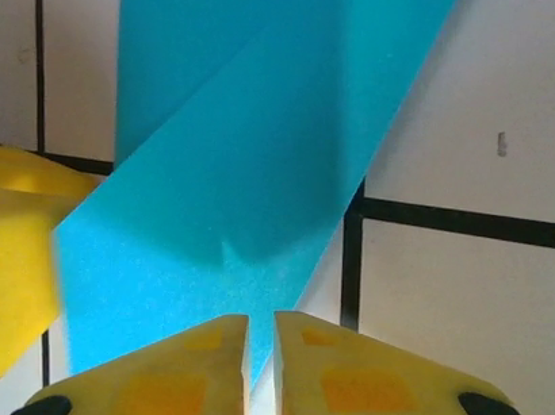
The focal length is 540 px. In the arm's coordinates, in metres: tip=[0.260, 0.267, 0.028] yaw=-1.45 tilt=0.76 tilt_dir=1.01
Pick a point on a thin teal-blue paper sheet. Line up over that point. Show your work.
Thin teal-blue paper sheet: pixel (280, 30)
Spot straight below the gripper: (311, 314)
Gap right in the image ≈ 0.003 m
Gap up in the image ≈ 0.055 m
Image right, in the arm's axes = (cos(yaw), sin(yaw)) = (cos(-1.45), sin(-1.45)) = (0.121, -0.993)
Image up, in the arm's axes = (-sin(yaw), cos(yaw)) = (0.993, 0.121)
Move = gap right * image right + gap up * image up = 0.003 * (0.121, -0.993) + 0.055 * (0.993, 0.121) = (0.055, 0.004) m
Target = tip + move = (0.260, 0.267) + (0.055, 0.004) = (0.315, 0.271) m
Length of the move = sqrt(0.055^2 + 0.004^2) = 0.055 m
Lined up already (within 0.02 m)? 0.055 >= 0.02, so no
